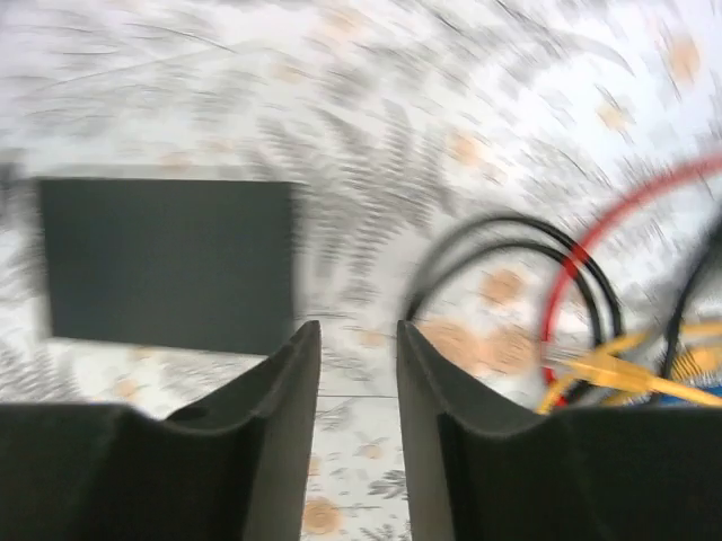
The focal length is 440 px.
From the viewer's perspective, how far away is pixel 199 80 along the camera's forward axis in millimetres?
246

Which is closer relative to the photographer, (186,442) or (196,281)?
(186,442)

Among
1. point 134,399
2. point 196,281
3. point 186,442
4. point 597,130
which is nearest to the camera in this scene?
point 186,442

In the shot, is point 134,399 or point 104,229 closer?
point 104,229

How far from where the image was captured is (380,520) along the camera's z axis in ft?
0.95

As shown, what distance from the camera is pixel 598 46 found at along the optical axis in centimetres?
21.4

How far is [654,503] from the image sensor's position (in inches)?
1.18

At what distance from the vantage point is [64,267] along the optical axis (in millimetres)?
280

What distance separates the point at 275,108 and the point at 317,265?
90 mm

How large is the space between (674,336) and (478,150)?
0.14m

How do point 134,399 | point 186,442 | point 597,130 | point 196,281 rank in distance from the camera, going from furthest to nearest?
point 134,399
point 196,281
point 597,130
point 186,442

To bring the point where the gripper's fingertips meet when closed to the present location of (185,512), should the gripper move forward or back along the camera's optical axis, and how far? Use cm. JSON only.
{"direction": "back", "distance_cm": 10.6}

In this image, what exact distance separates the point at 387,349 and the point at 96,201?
0.646ft

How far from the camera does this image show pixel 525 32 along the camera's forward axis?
218 mm

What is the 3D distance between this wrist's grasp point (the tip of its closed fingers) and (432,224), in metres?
0.11

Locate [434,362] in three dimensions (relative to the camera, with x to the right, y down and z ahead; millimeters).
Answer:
(18, 21, 107)

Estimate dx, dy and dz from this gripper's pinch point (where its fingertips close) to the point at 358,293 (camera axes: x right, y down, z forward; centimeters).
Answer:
(-0.1, -0.9, 10.9)

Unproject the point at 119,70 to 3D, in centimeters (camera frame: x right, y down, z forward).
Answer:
(-13.9, -11.8, 25.2)

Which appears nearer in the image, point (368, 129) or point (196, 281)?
point (368, 129)

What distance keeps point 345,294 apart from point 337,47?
0.13m

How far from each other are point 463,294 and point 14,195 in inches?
11.27

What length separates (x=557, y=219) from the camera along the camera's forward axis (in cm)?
23.4

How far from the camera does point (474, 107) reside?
0.23m

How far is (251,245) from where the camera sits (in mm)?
257

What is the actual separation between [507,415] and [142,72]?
26.9 centimetres

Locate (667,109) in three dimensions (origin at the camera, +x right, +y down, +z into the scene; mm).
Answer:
(150, -82, 215)

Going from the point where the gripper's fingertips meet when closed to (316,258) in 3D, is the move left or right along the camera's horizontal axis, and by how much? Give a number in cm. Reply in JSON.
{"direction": "left", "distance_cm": 2.5}
